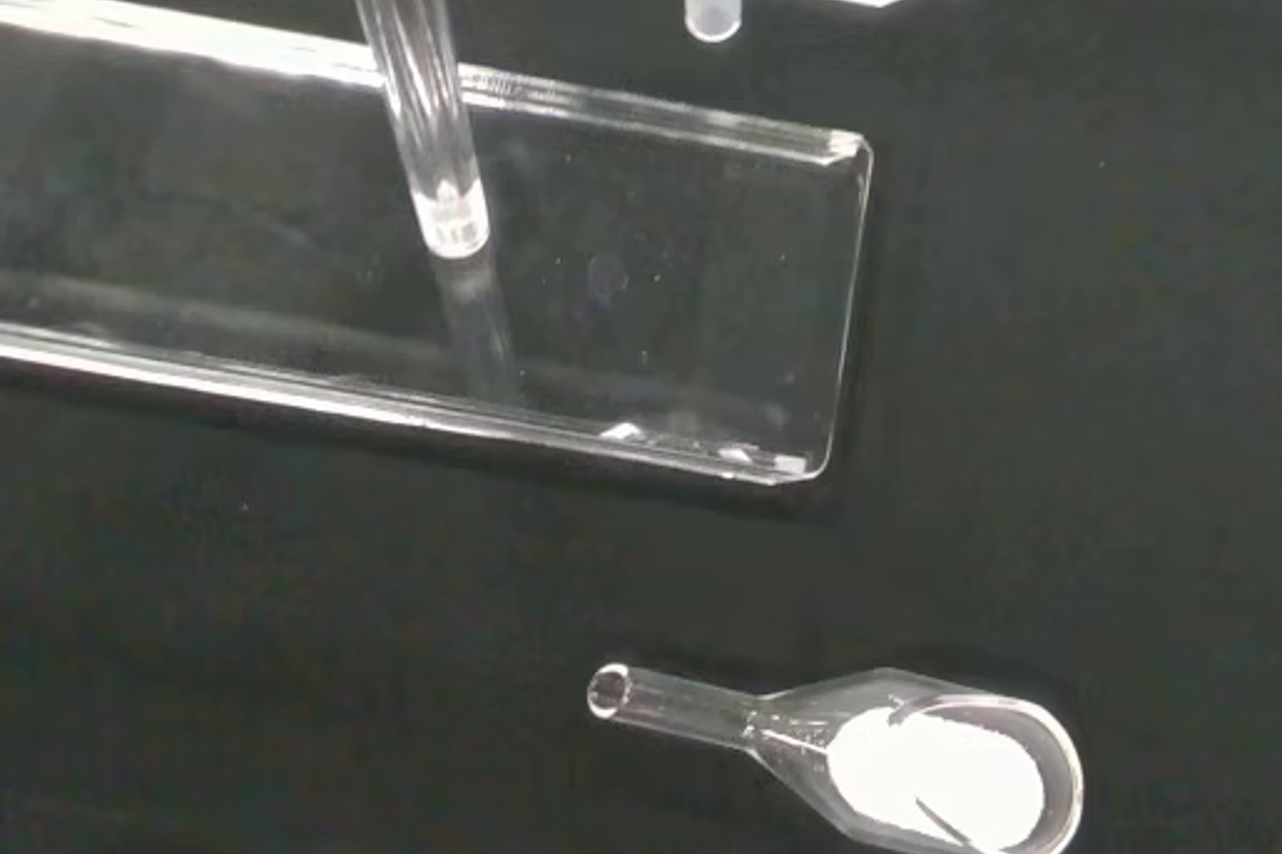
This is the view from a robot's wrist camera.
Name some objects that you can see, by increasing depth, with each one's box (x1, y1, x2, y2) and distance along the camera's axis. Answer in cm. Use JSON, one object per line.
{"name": "white powder", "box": [826, 707, 1046, 849], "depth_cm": 32.8}
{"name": "clear glass tube", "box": [587, 665, 762, 749], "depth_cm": 33.4}

